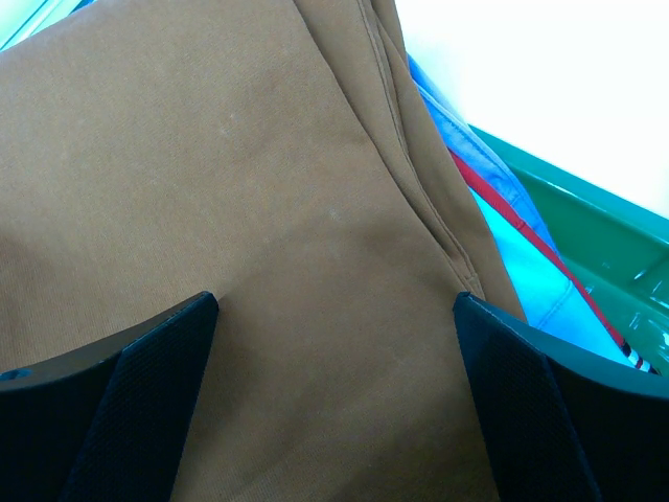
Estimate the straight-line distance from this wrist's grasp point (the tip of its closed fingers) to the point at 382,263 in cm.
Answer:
2.2

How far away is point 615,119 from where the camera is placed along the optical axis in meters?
0.253

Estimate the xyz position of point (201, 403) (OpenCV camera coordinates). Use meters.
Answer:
(-0.049, 0.052, 0.143)

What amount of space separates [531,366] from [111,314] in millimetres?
143

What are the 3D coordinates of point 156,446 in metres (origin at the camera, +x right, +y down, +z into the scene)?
(-0.047, 0.049, 0.104)

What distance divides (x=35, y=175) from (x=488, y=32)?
1.000 ft

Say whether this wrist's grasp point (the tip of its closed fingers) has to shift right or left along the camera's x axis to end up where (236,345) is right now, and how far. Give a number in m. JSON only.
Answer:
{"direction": "left", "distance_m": 0.036}

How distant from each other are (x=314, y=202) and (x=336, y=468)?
0.311 ft

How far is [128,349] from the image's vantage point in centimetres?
9.2

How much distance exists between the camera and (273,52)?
0.167m

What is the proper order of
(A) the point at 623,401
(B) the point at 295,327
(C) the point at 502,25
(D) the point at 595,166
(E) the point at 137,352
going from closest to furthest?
(A) the point at 623,401
(E) the point at 137,352
(B) the point at 295,327
(D) the point at 595,166
(C) the point at 502,25

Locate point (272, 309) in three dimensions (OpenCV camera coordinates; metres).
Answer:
(-0.025, 0.020, 0.151)

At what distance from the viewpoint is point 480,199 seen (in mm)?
190

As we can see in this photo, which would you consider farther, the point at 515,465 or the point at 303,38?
the point at 303,38

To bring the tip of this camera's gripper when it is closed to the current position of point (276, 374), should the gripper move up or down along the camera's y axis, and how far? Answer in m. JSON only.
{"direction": "down", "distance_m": 0.026}

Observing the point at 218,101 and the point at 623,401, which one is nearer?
the point at 623,401

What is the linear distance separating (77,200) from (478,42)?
0.287 m

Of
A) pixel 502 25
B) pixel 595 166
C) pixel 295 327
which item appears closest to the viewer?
pixel 295 327

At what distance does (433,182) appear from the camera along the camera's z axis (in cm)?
16.7

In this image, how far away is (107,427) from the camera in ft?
0.268

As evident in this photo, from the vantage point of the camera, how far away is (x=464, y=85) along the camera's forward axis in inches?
11.57

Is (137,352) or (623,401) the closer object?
(623,401)

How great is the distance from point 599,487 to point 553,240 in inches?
6.59

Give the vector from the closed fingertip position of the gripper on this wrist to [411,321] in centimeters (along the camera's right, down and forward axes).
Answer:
(2.7, 0.7, -0.4)

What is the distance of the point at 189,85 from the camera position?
0.168 meters

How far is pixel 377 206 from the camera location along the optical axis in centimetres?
15.7

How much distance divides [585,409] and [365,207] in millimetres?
103
